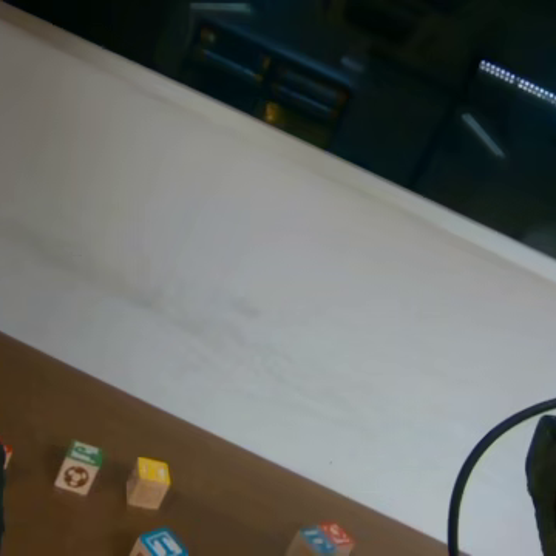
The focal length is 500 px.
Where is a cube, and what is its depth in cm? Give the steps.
Location: (149, 484)
Opposite edges: (130, 475), (165, 491)
Size in pixels = √((165 − 130)² + (491 − 475)²) = 38 px
Actual size ≈ 3.6 cm
Distance = focal length × actual size / size in pixels = 500 × 3.6 / 38 = 47.4 cm
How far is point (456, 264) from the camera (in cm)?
60.6
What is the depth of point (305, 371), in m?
0.64
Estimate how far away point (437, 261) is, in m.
0.61
